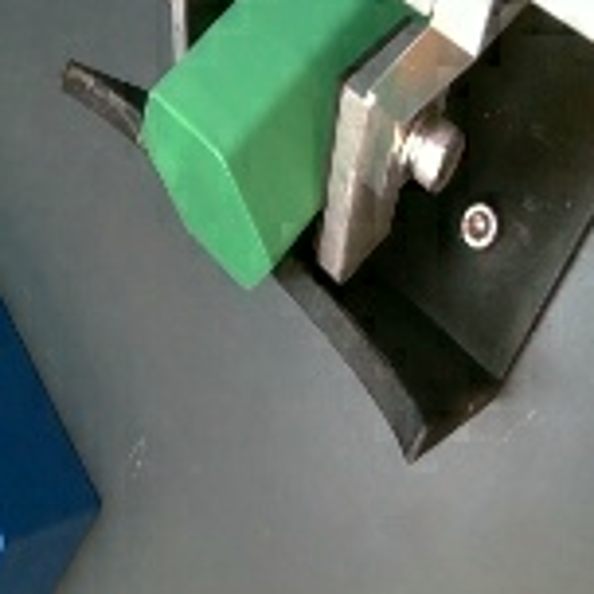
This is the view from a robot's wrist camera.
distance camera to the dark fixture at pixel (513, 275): 6.9 in
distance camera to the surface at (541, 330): 7.0 in
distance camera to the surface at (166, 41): 9.5 in
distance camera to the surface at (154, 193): 9.7 in
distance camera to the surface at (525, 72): 6.8 in
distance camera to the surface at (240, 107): 4.8 in
